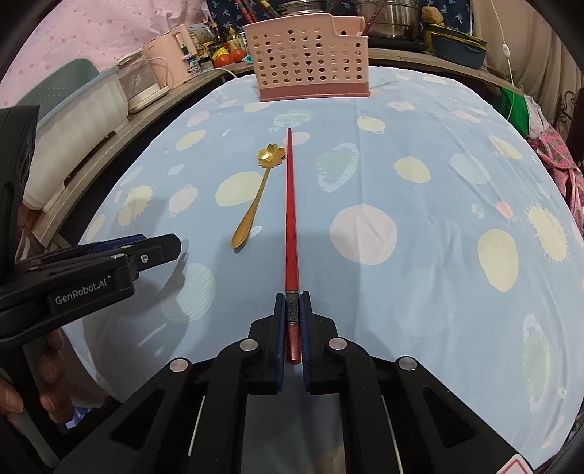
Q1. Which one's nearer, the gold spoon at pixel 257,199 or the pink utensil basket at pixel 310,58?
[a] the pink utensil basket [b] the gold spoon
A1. [b] the gold spoon

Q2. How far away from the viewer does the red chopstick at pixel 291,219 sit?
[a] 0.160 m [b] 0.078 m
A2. [a] 0.160 m

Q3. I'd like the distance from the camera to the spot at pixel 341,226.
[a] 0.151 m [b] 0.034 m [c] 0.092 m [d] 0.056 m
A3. [a] 0.151 m

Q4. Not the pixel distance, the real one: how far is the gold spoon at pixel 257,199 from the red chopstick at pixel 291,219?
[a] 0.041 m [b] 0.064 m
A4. [a] 0.041 m

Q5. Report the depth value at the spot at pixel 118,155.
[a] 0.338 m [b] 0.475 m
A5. [a] 0.338 m

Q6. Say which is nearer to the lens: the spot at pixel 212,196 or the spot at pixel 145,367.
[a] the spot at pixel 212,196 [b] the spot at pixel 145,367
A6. [b] the spot at pixel 145,367

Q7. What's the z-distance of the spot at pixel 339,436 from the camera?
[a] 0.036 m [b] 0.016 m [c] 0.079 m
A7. [c] 0.079 m

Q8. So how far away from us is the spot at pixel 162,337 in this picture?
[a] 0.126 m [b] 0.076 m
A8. [a] 0.126 m

